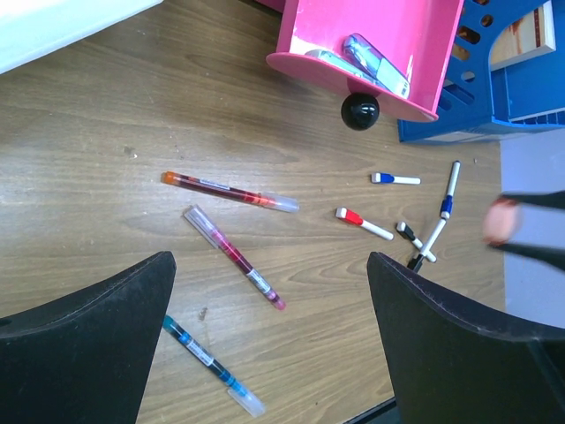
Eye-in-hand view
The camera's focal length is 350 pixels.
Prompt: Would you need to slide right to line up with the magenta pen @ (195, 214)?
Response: No

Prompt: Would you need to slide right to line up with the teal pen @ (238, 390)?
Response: No

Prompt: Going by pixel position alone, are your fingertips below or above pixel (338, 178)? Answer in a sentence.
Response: The fingertips appear below pixel (338, 178) in the image.

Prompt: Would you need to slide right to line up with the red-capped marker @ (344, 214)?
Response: Yes

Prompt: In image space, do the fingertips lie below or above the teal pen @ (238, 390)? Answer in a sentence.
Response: The fingertips appear above the teal pen @ (238, 390) in the photo.

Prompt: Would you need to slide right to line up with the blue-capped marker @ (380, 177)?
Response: Yes

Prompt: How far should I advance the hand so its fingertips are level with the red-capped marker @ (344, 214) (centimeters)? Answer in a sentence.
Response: The gripper's remaining advance to be level with the red-capped marker @ (344, 214) is 18.6 cm.

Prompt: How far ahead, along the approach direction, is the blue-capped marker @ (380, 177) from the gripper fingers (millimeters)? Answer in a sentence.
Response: The axial distance from the jaws to the blue-capped marker @ (380, 177) is 251 mm.

